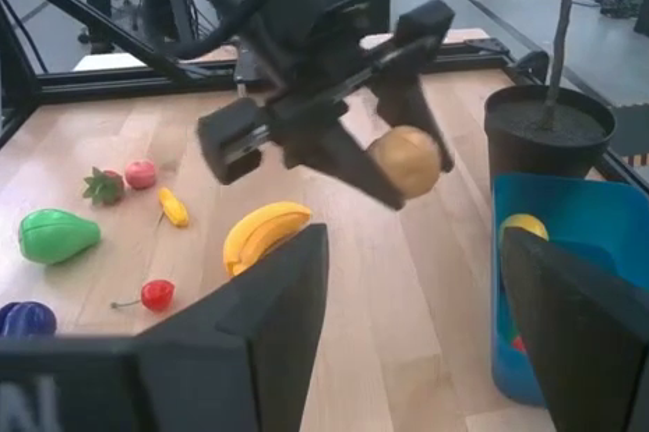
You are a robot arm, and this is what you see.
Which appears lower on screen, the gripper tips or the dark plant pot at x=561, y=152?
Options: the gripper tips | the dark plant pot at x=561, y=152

the gripper tips

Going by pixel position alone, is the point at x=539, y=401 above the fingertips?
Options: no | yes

no

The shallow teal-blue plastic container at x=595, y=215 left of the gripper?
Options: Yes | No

No

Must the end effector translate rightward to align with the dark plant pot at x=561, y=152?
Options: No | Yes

Yes

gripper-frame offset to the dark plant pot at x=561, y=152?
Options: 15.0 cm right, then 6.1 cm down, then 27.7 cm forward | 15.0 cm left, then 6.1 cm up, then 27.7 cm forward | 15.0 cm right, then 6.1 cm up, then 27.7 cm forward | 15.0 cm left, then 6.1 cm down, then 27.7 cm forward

15.0 cm right, then 6.1 cm down, then 27.7 cm forward

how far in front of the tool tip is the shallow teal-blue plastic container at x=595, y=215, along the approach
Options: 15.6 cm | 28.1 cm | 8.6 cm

28.1 cm

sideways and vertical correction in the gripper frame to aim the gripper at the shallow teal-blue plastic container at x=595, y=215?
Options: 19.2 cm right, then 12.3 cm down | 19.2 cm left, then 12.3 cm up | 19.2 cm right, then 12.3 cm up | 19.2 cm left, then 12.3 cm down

19.2 cm right, then 12.3 cm down

